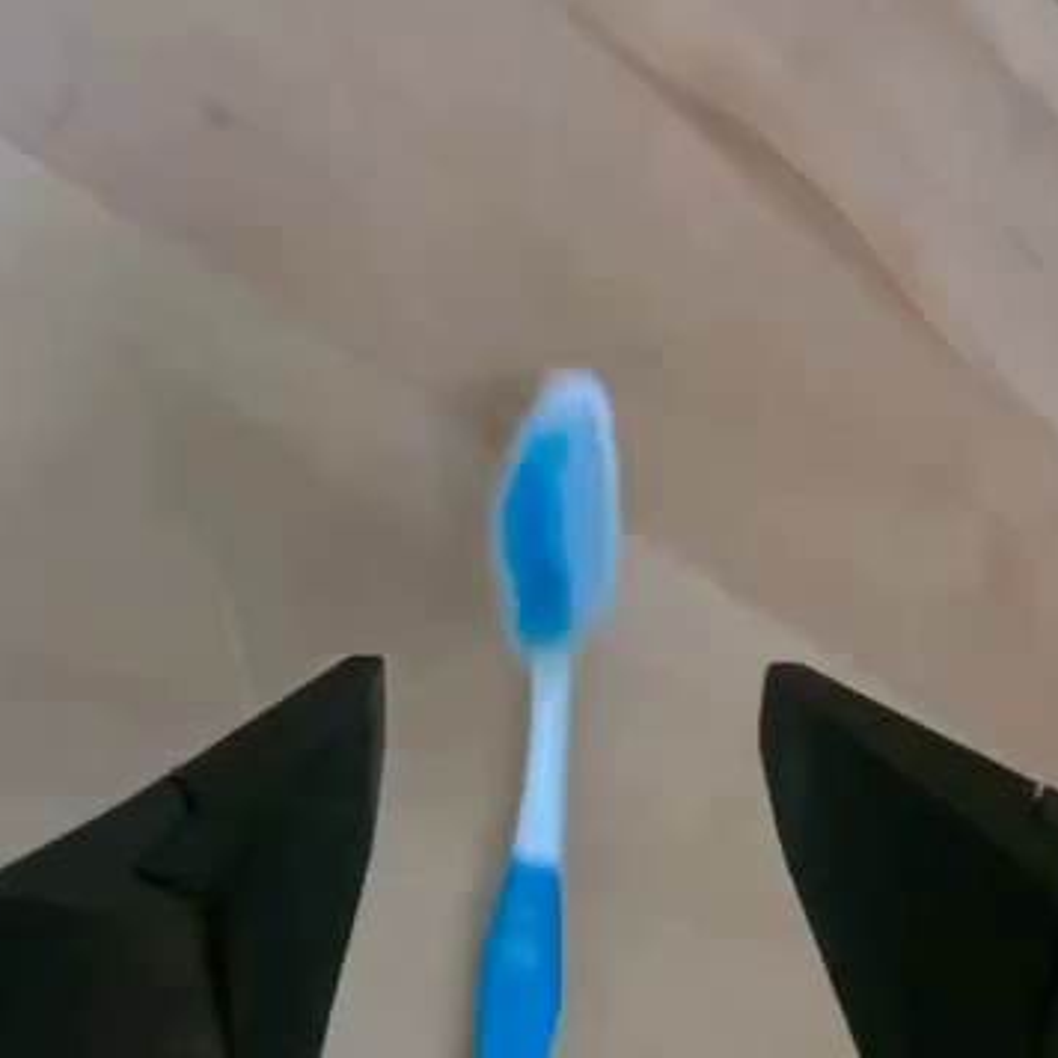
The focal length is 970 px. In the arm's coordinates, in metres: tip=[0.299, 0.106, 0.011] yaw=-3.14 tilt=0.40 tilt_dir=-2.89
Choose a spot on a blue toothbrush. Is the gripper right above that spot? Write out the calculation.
Blue toothbrush: at (545, 696)
Spot straight below the gripper: (503, 644)
Gap right in the picture ~ 0.006 m
Gap up in the picture ~ -0.009 m
Picture right, in the arm's axes = (cos(yaw), sin(yaw)) = (cos(-3.14), sin(-3.14)) = (-1.000, -0.002)
Picture up, in the arm's axes = (-sin(yaw), cos(yaw)) = (0.002, -1.000)
Move = gap right * picture right + gap up * picture up = 0.006 * (-1.000, -0.002) + (-0.009) * (0.002, -1.000) = (-0.006, 0.009) m
Target = tip + move = (0.299, 0.106) + (-0.006, 0.009) = (0.293, 0.115) m
Distance to move = sqrt((-0.006)**2 + 0.009**2) = 0.011 m
Lined up (within 0.02 m)? 0.011 < 0.02, so yes
